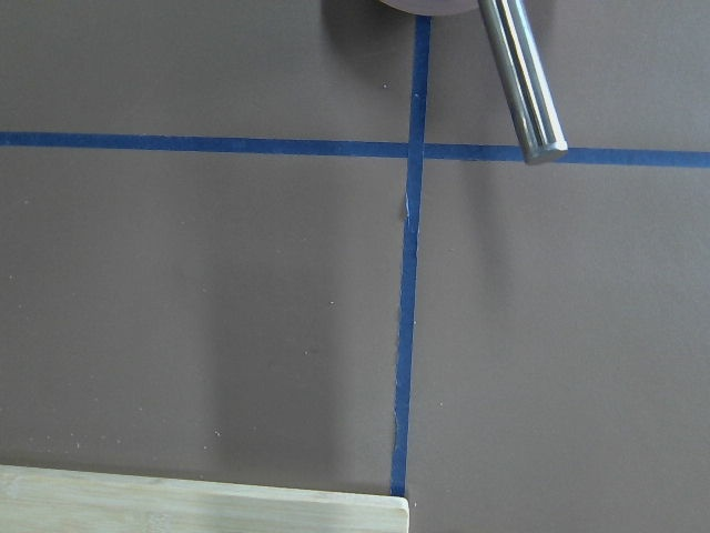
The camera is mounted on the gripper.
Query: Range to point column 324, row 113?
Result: 35 centimeters.
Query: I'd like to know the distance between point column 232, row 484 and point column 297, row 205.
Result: 20 centimeters.
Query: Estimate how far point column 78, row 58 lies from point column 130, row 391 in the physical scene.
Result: 24 centimeters.
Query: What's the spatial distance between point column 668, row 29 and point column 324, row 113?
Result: 23 centimeters.
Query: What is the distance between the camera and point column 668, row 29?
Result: 33 centimeters.
